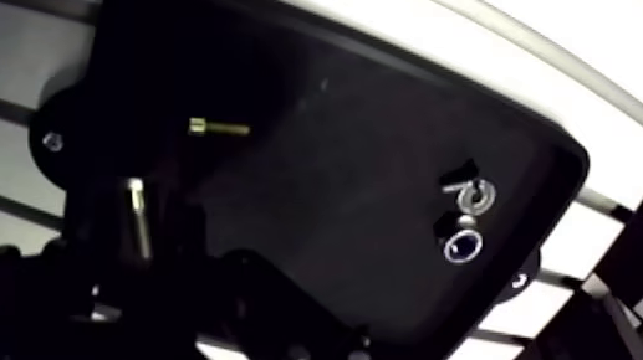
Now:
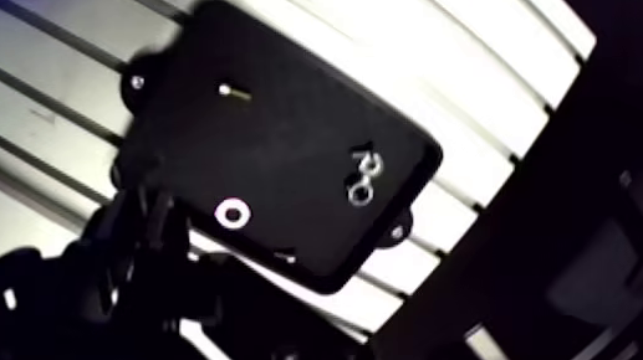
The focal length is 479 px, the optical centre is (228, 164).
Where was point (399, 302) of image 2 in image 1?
[519, 348]
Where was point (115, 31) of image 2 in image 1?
[5, 64]
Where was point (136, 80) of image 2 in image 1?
[50, 139]
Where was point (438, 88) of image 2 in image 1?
[567, 49]
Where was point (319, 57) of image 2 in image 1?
[360, 31]
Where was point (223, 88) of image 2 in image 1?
[194, 126]
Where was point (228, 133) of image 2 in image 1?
[227, 191]
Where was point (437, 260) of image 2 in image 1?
[569, 291]
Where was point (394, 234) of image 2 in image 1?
[517, 285]
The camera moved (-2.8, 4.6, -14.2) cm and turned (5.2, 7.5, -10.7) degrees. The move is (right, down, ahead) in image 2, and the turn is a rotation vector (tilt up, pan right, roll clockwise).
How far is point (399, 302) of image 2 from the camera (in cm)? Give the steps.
In image 1: (519, 348)
Lens distortion: too large to triangulate
Estimated depth ≈ 38.8 cm
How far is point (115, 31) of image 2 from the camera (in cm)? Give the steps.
In image 1: (5, 64)
Lens distortion: too large to triangulate
Estimated depth ≈ 30.7 cm
